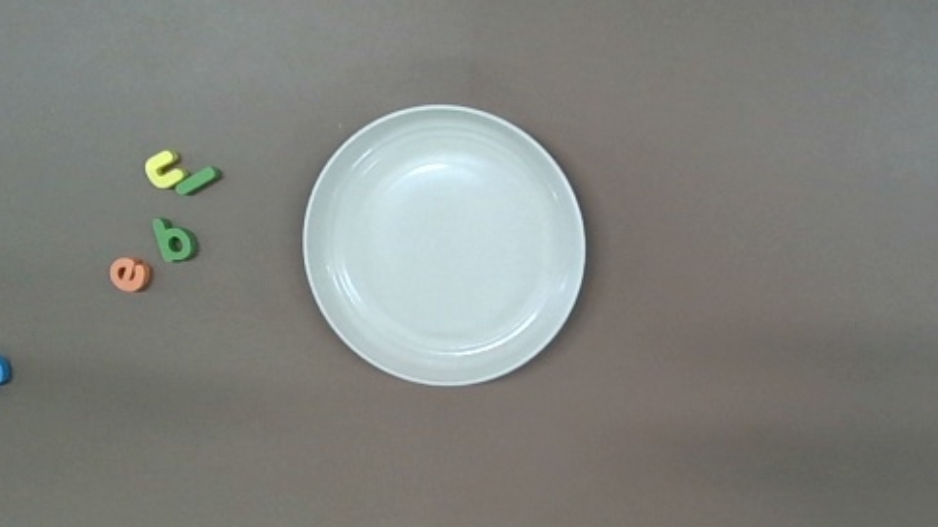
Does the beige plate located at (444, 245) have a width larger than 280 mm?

no

